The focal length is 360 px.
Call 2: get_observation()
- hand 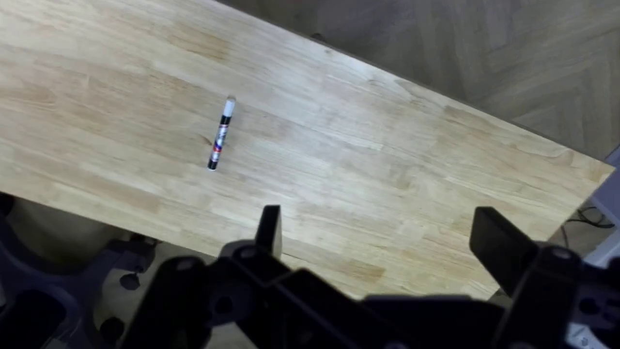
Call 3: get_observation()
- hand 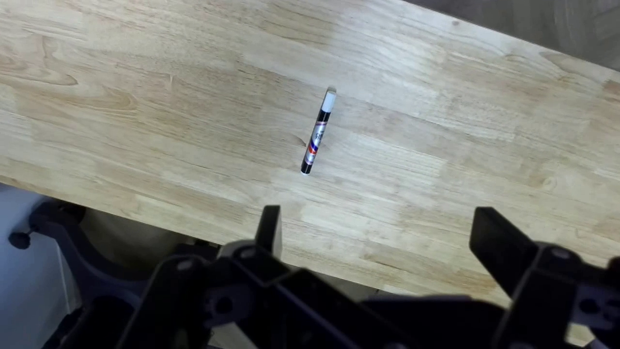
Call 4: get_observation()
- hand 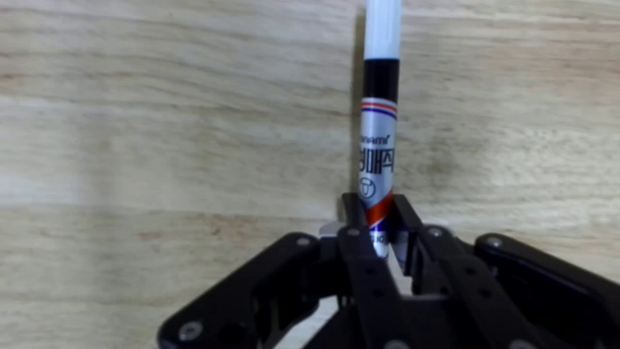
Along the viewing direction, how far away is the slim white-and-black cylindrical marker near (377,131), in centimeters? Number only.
15.2

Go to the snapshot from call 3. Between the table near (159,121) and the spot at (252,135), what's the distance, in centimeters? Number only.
15.5

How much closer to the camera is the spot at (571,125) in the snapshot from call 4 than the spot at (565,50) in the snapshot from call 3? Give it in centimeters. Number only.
89.4

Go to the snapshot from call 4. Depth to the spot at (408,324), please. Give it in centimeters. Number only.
7.6

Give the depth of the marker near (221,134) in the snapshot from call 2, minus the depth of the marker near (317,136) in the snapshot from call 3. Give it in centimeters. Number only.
8.2

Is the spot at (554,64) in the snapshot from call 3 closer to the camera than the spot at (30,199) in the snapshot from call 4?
no

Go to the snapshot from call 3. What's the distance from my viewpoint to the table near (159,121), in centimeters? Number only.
58.1

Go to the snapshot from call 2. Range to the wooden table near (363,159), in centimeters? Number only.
65.7

